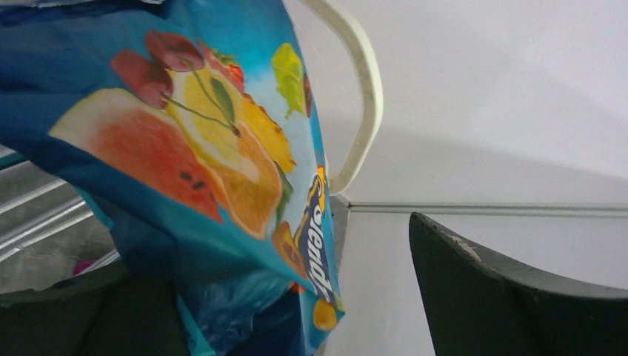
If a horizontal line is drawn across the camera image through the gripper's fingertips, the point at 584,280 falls below it.
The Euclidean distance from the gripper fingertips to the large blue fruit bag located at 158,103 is 89 mm.
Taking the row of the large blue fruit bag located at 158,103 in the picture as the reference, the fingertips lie below it.
